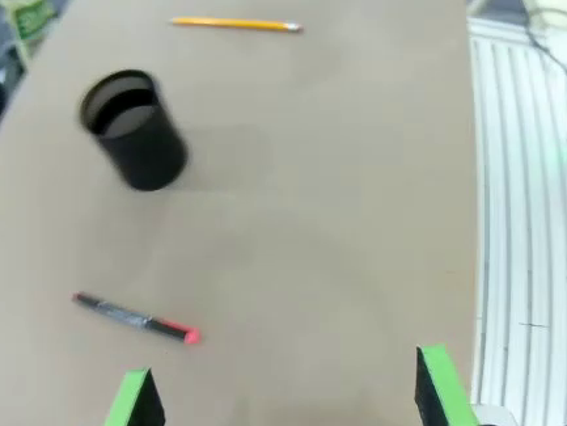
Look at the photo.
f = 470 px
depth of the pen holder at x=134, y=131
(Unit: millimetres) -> 409 millimetres
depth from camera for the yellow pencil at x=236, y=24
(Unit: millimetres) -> 588 millimetres
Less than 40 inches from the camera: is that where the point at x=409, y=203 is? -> yes
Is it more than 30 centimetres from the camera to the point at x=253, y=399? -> yes
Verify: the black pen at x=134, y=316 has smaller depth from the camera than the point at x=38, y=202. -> yes
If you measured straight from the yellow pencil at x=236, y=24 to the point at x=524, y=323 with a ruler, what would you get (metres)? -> 0.526 metres
